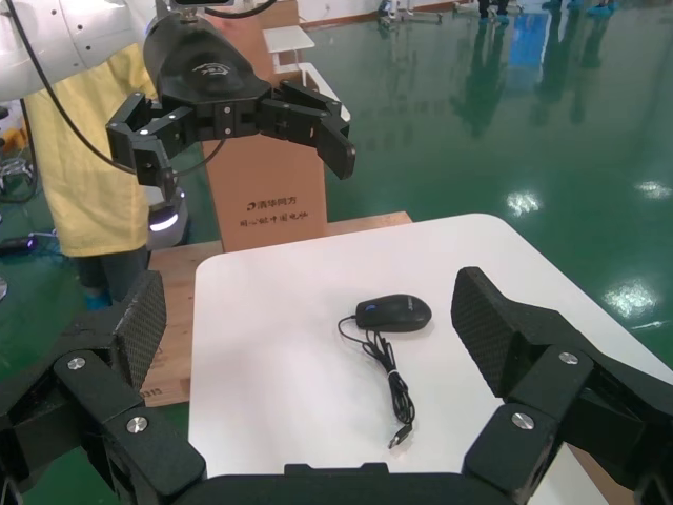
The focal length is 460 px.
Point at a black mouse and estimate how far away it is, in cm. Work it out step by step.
Position in the image: (396, 312)
Edges: (355, 313), (431, 313)
Apparent size = 431 - 355 = 76 px
Actual size ≈ 8.9 cm
Depth = focal length × actual size / apparent size = 460 × 8.9 / 76 = 53.9 cm
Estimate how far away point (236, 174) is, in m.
1.18
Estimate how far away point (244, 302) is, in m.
0.62
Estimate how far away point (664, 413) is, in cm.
8.6
